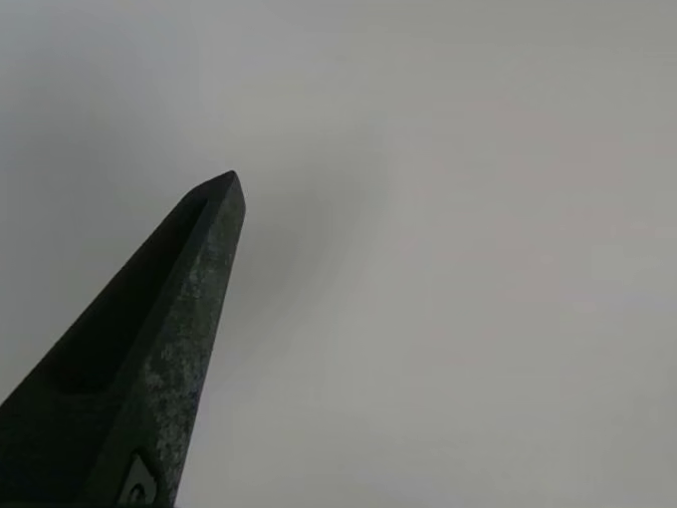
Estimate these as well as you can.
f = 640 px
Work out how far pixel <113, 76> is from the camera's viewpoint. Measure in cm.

Roughly 33.7 centimeters.

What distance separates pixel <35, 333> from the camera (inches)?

It's roughly 12.7 inches from the lens.

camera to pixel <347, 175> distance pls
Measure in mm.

Estimated at 311 millimeters.

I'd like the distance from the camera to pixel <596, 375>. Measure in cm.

It's roughly 28.0 centimeters from the lens.

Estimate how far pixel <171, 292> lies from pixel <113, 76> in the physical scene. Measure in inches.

Looks like 10.8 inches.

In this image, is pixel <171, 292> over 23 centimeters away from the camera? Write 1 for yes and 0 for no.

0

